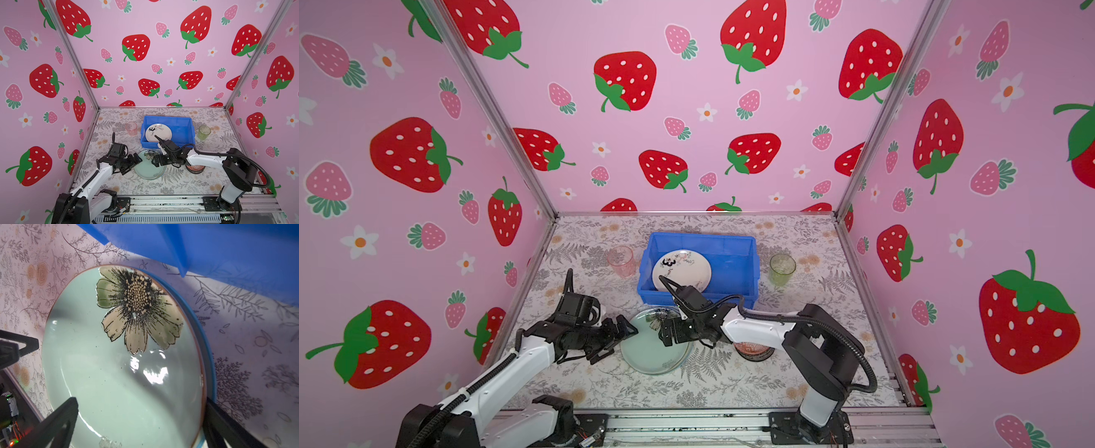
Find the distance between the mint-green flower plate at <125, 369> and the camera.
about 5.3 inches
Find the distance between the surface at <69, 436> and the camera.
about 3.2 inches
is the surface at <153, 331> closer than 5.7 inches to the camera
yep
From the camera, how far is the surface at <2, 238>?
about 10.4 inches
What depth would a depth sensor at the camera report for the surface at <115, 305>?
about 5.1 inches
